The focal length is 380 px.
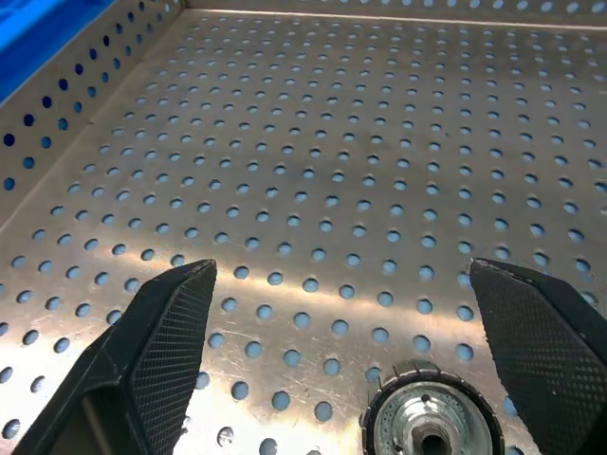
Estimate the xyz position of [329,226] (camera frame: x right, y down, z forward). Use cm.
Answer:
(2.0, -0.1, 23.1)

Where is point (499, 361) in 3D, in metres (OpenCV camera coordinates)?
(0.049, 0.032, 0.089)

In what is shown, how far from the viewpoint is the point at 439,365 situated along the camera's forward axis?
7.05 inches

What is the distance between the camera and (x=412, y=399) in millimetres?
158

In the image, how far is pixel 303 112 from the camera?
28.8cm

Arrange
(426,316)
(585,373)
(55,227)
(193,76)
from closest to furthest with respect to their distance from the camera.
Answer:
(585,373) < (426,316) < (55,227) < (193,76)

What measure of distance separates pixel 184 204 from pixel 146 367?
7.54 inches

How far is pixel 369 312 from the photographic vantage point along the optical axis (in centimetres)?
19.8

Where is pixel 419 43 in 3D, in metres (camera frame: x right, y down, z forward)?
(0.107, -0.162, 0.326)

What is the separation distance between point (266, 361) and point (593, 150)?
0.249m

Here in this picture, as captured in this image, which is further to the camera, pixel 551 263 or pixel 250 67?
pixel 250 67

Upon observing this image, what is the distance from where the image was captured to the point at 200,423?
0.579 ft

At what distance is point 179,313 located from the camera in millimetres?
78

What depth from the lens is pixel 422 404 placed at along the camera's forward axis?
15.6cm

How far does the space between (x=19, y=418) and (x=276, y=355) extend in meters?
0.125

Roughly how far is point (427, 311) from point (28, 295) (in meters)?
0.225

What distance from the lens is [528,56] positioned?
30.6cm

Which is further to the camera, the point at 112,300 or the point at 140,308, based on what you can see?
the point at 112,300

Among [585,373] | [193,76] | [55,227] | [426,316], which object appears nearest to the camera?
[585,373]

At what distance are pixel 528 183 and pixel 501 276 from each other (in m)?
0.180

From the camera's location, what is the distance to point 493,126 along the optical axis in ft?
0.868
